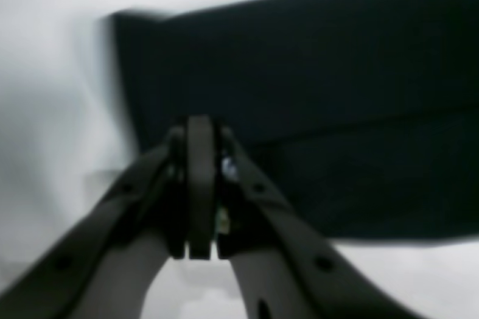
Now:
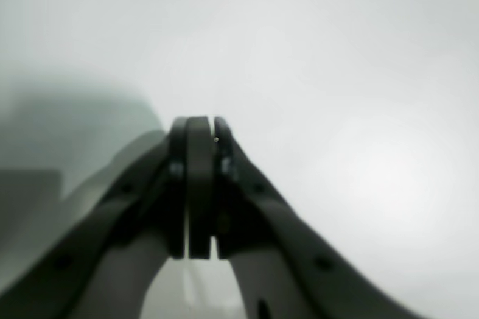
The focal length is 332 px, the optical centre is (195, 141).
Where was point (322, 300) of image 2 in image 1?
on the gripper
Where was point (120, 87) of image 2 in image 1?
hidden
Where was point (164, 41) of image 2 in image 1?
hidden
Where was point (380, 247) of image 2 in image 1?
hidden
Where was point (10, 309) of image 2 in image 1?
on the gripper
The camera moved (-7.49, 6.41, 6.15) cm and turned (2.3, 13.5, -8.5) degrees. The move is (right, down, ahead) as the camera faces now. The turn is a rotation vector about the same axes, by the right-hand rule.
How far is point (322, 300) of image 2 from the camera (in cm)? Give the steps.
Same point in image 1: it moves with the camera, so can't triangulate
Depth by eye ≈ 5.5 cm
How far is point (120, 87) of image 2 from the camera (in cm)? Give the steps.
Same point in image 1: hidden, so can't triangulate
Depth by eye ≈ 13.4 cm
